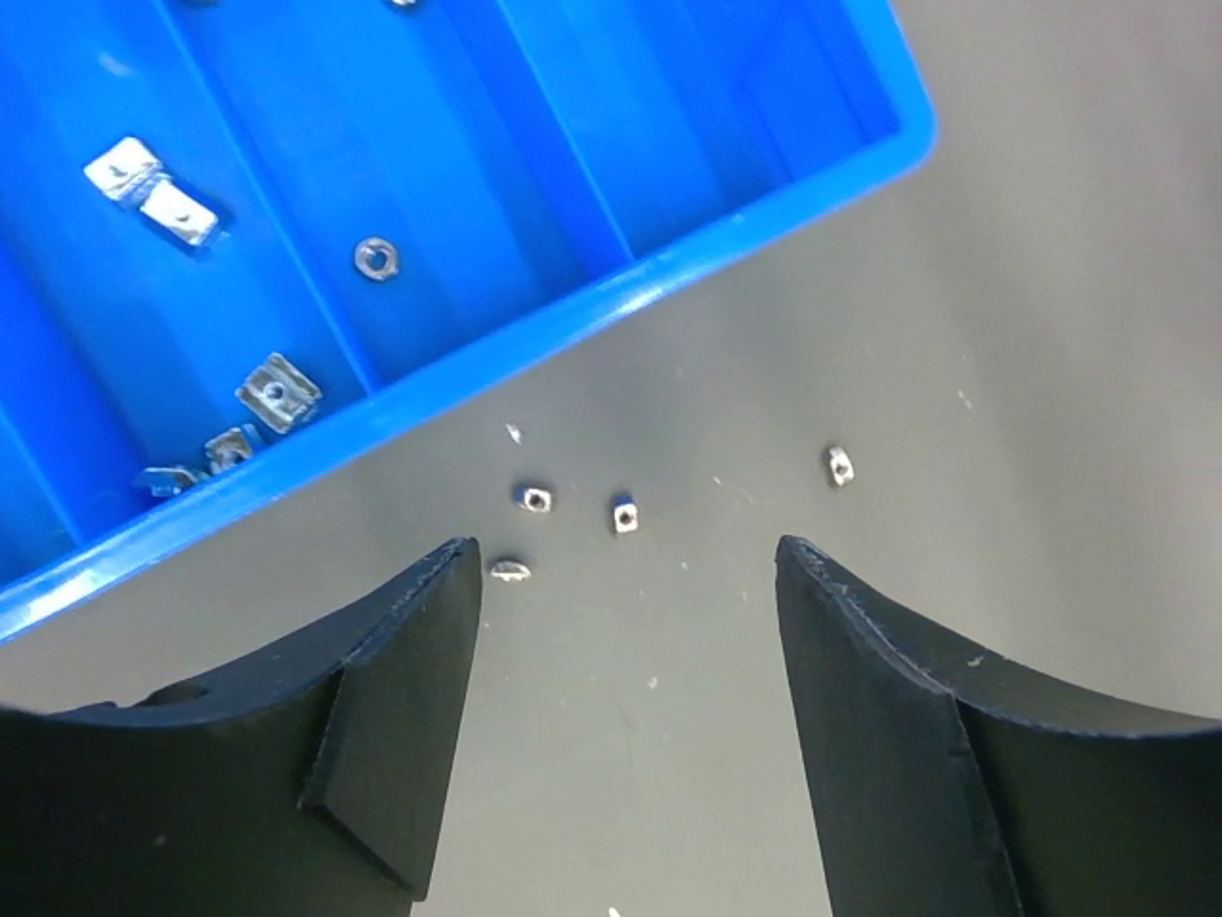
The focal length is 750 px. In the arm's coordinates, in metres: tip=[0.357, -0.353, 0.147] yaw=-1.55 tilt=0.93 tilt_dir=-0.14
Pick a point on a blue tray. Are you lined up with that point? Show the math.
Blue tray: pixel (562, 161)
Going straight down, the gripper lands at: (559, 526)
Error right in the picture ≈ -0.005 m
Error up in the picture ≈ 0.113 m
Picture right, in the arm's axes = (cos(yaw), sin(yaw)) = (cos(-1.55), sin(-1.55)) = (0.021, -1.000)
Picture up, in the arm's axes = (-sin(yaw), cos(yaw)) = (1.000, 0.021)
Move = error right × picture right + error up × picture up = -0.005 × (0.021, -1.000) + 0.113 × (1.000, 0.021) = (0.113, 0.007) m
New position = tip + move = (0.357, -0.353) + (0.113, 0.007) = (0.470, -0.346) m
Length of the move = √(0.113² + 0.007²) = 0.113 m
Lined up (within 0.02 m)? 0.113 ≥ 0.02, so no
